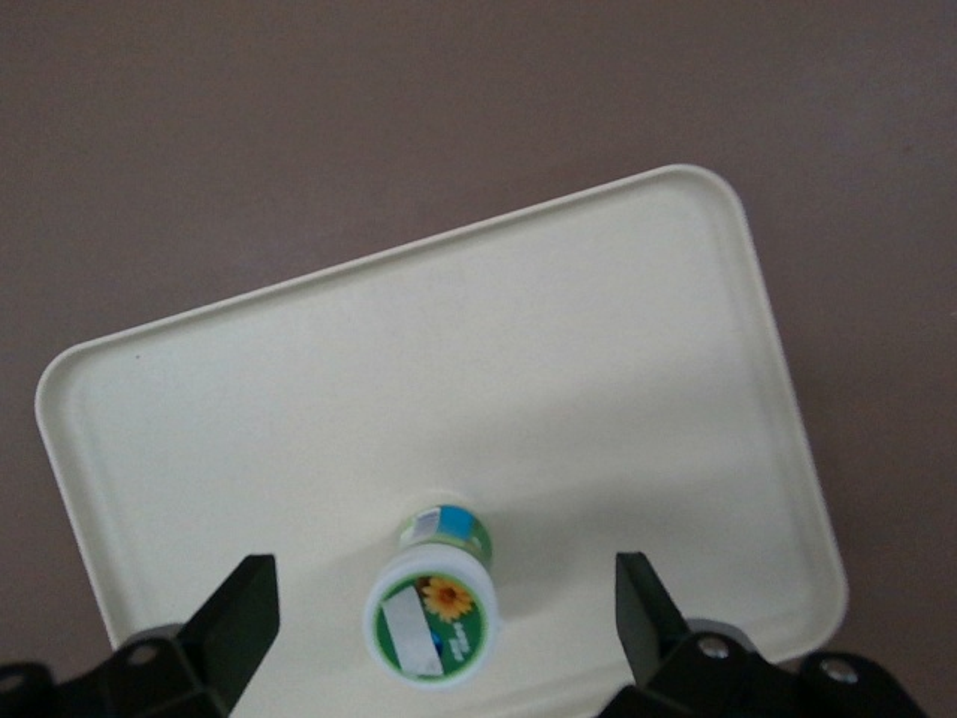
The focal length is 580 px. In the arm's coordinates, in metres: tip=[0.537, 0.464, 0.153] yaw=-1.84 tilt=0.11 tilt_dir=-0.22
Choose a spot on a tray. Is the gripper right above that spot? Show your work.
Tray: at (600, 374)
Going straight down, the gripper lands at: (471, 452)
Offset right in the image ≈ 0.070 m
Offset up in the image ≈ 0.040 m
Image right, in the arm's axes = (cos(yaw), sin(yaw)) = (cos(-1.84), sin(-1.84)) = (-0.266, -0.964)
Image up, in the arm's axes = (-sin(yaw), cos(yaw)) = (0.964, -0.266)
Move = offset right · image right + offset up · image up = 0.070 · (-0.266, -0.964) + 0.040 · (0.964, -0.266) = (0.020, -0.078) m
Goal = tip + move = (0.537, 0.464) + (0.020, -0.078) = (0.557, 0.386) m
Distance to move = √(0.020² + (-0.078)²) = 0.081 m
Lined up (within 0.02 m)? 0.081 ≥ 0.02, so no
